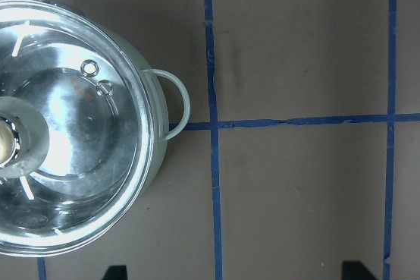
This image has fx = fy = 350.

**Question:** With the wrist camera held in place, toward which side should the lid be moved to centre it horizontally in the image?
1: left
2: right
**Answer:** 2

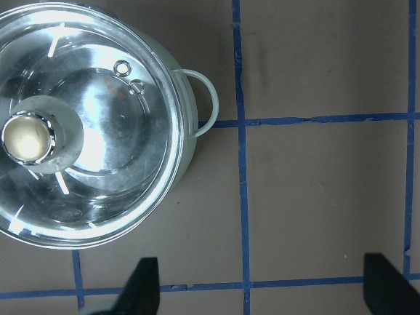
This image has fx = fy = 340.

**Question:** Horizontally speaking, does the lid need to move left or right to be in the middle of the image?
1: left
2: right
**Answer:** 2

